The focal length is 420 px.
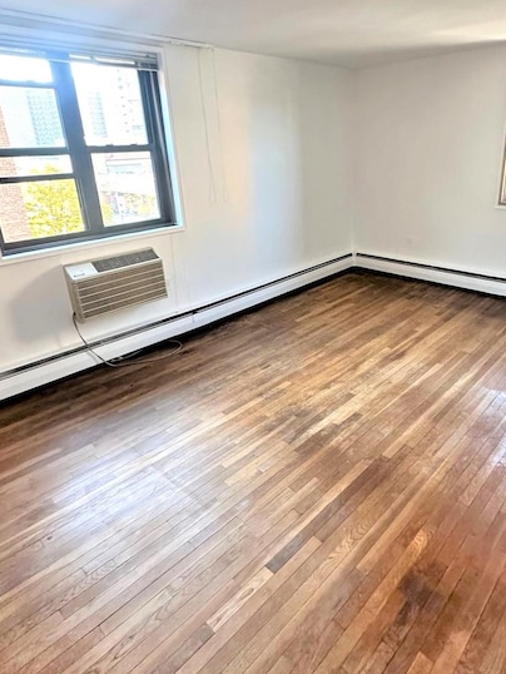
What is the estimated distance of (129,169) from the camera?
3324 millimetres

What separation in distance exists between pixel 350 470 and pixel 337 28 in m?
2.92

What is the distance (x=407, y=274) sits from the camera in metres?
4.74

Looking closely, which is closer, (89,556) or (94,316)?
(89,556)

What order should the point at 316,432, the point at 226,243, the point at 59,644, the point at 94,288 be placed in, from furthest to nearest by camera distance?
the point at 226,243 > the point at 94,288 > the point at 316,432 > the point at 59,644

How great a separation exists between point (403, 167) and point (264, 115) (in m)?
1.69

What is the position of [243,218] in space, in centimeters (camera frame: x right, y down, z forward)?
(-7, -118, 402)

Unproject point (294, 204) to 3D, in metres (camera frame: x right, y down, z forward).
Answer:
(0.48, -1.48, 4.42)

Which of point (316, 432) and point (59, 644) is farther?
point (316, 432)

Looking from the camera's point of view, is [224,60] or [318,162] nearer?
[224,60]

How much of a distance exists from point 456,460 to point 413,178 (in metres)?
3.32

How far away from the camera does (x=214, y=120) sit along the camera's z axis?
3.53 meters

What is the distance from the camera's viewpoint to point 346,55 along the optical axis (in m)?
3.65

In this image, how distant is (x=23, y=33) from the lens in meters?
2.55

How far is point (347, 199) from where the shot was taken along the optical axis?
4954mm

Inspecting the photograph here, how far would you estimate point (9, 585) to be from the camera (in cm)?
195

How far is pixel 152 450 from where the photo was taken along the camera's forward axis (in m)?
2.56

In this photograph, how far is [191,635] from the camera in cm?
166

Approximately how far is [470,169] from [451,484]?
10.7 ft

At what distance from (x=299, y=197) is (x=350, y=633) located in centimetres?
388

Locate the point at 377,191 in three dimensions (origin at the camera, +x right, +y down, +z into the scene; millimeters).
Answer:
(1522, -1783, 4709)

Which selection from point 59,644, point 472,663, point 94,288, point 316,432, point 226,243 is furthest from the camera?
point 226,243

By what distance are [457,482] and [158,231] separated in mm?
2809
